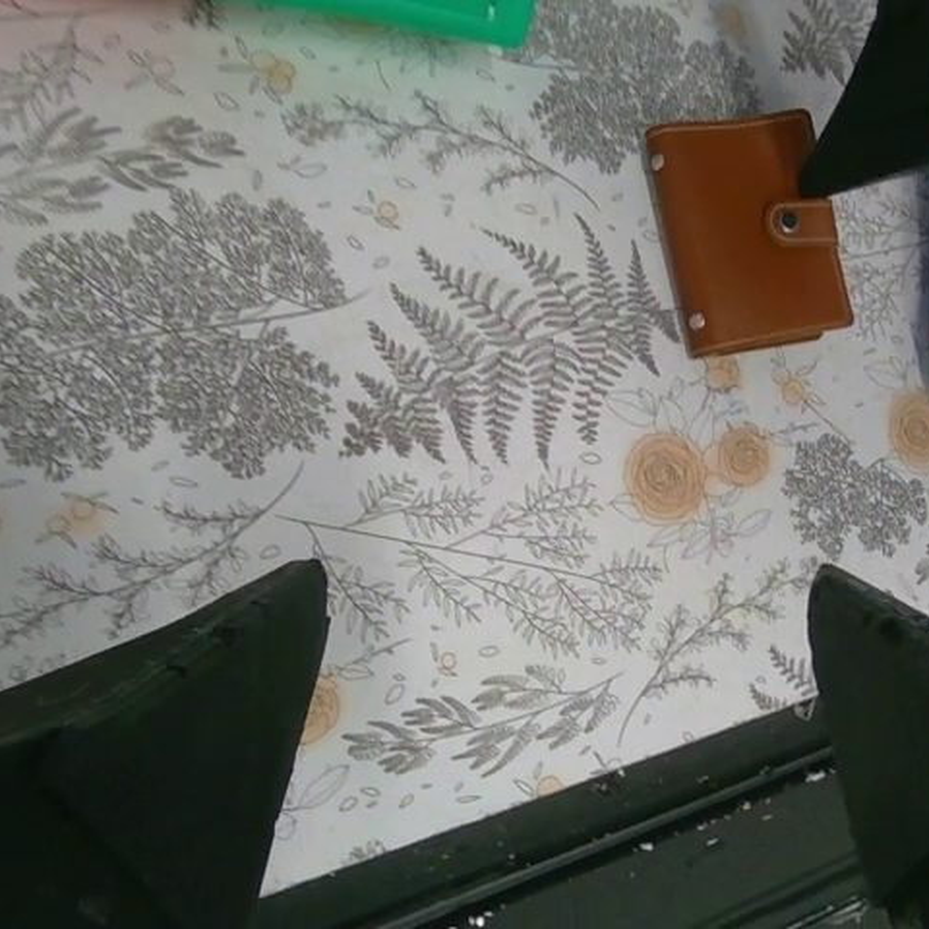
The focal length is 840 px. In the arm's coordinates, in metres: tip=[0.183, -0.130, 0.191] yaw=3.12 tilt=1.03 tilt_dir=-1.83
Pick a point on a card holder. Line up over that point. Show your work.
Card holder: at (748, 237)
Going straight down, the gripper lands at: (393, 573)
Offset right in the image ≈ 0.151 m
Offset up in the image ≈ 0.149 m
Image right, in the arm's axes = (cos(yaw), sin(yaw)) = (cos(3.12), sin(3.12)) = (-1.000, 0.022)
Image up, in the arm's axes = (-sin(yaw), cos(yaw)) = (-0.022, -1.000)
Move = offset right × image right + offset up × image up = 0.151 × (-1.000, 0.022) + 0.149 × (-0.022, -1.000) = (-0.154, -0.146) m
Goal = tip + move = (0.183, -0.130) + (-0.154, -0.146) = (0.029, -0.276) m
Distance to move = √((-0.154)² + (-0.146)²) = 0.212 m
Lined up before the move (within 0.02 m)? 0.212 ≥ 0.02, so no
